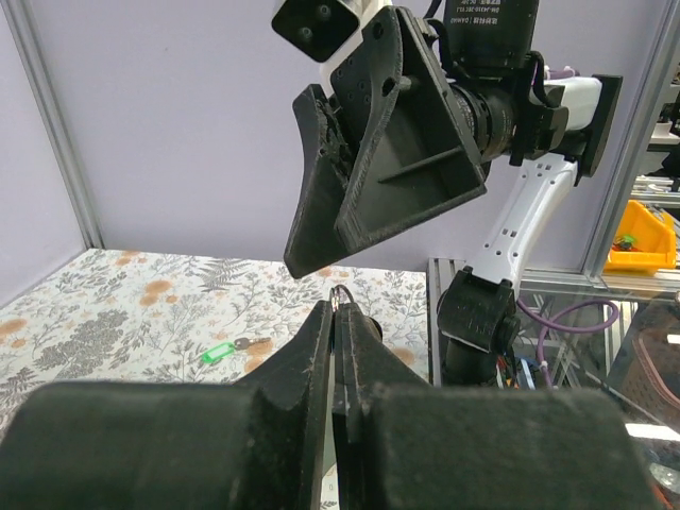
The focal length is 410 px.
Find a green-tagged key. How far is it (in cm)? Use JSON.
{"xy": [225, 350], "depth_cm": 59.4}
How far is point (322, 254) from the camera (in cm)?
19.7
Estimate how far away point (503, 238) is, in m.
0.48
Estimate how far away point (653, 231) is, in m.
0.79
